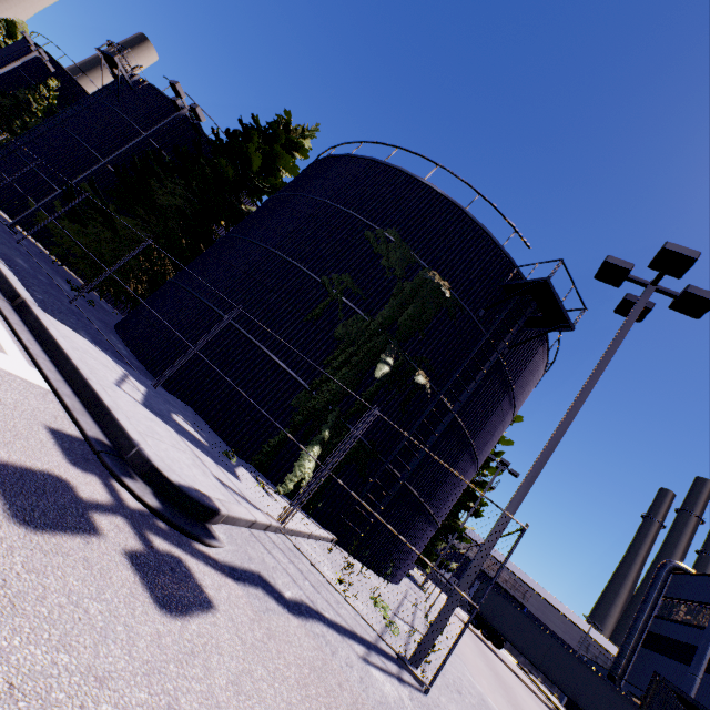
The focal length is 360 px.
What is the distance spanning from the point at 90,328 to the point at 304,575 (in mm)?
8972

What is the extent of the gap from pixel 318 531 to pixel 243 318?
23.2 feet

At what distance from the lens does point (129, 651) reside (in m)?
2.22

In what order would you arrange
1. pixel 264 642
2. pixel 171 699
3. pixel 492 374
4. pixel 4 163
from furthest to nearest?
1. pixel 4 163
2. pixel 492 374
3. pixel 264 642
4. pixel 171 699

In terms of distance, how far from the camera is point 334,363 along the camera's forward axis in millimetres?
11633

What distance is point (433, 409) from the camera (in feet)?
40.2

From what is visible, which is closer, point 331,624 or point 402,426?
point 331,624

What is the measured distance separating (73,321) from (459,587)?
36.1ft

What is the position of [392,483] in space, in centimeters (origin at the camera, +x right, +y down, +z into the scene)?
(127, 439, 1217)

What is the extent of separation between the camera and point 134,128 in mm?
22703

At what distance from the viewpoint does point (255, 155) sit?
62.5 ft

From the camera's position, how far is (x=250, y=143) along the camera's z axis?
18688mm

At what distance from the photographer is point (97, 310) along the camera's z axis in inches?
589

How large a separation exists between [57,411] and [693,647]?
4009 centimetres

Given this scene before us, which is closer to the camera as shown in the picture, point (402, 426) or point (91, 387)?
point (91, 387)

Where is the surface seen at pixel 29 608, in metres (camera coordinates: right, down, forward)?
(-1.80, 1.40, 1.96)

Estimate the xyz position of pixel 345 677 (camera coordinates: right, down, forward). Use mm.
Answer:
(-112, 3844, 4234)

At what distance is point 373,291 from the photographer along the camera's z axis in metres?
12.5

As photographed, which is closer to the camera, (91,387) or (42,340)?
(91,387)

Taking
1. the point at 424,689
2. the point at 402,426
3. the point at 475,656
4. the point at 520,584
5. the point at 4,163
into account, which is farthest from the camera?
the point at 520,584

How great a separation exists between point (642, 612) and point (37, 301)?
150 feet

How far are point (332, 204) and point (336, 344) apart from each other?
6103 mm

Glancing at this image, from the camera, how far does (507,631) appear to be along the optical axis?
2778 cm
